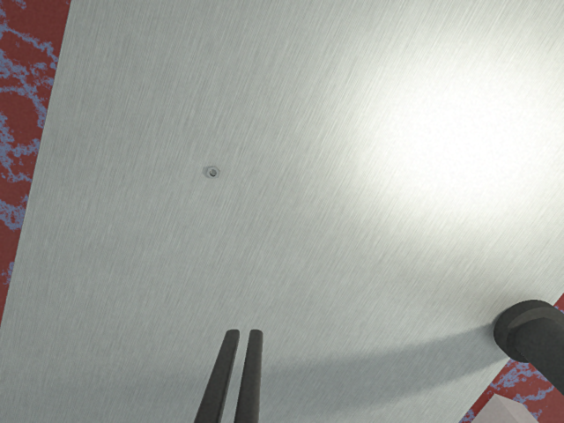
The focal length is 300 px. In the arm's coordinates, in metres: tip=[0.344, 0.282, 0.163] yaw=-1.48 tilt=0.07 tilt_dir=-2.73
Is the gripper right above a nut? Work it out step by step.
Nut: pixel (211, 175)
Where the gripper would land: (264, 201)
Offset right in the picture ≈ -0.060 m
Offset up in the picture ≈ 0.033 m
Picture right, in the arm's axes = (cos(yaw), sin(yaw)) = (cos(-1.48), sin(-1.48)) = (0.091, -0.996)
Picture up, in the arm's axes = (-sin(yaw), cos(yaw)) = (0.996, 0.091)
Move = offset right × picture right + offset up × picture up = -0.060 × (0.091, -0.996) + 0.033 × (0.996, 0.091) = (0.027, 0.063) m
Goal = tip + move = (0.344, 0.282) + (0.027, 0.063) = (0.371, 0.345) m
Distance to move = √(0.027² + 0.063²) = 0.069 m
Lined up (within 0.02 m)? 0.069 ≥ 0.02, so no
